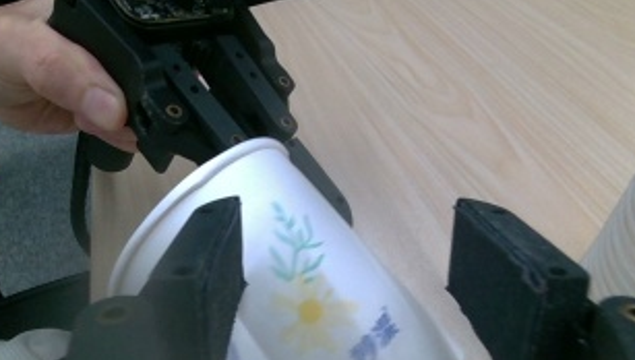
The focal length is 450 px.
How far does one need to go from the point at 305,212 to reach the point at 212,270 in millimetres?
45

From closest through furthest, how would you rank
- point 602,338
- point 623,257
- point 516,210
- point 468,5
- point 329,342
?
point 602,338
point 329,342
point 623,257
point 516,210
point 468,5

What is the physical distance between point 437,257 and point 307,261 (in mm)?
152

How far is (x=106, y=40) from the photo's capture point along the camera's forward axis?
151 mm

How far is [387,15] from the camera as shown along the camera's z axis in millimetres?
421

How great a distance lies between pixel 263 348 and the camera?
0.091 meters

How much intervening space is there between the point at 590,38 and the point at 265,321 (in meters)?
0.378

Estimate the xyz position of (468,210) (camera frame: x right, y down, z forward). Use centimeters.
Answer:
(3.3, 0.7, 10.0)

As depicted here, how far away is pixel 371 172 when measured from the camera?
28.0 centimetres

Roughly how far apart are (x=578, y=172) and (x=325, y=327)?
23.2 centimetres

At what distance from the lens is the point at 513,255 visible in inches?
3.22

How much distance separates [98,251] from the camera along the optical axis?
25.6 cm

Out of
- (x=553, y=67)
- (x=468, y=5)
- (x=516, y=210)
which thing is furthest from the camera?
(x=468, y=5)

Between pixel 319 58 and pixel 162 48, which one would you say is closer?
pixel 162 48

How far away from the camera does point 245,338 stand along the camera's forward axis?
0.301 feet

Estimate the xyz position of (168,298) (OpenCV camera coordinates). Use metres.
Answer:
(-0.022, 0.017, 0.065)

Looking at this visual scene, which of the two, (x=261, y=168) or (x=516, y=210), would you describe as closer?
(x=261, y=168)

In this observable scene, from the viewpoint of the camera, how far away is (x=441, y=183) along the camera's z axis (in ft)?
0.882

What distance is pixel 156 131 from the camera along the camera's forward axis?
14.8 centimetres

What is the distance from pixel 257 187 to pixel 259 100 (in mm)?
80

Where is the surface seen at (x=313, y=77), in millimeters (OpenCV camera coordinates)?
(-3, -81, 362)

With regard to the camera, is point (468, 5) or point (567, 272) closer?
point (567, 272)

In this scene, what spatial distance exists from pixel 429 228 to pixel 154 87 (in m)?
0.161
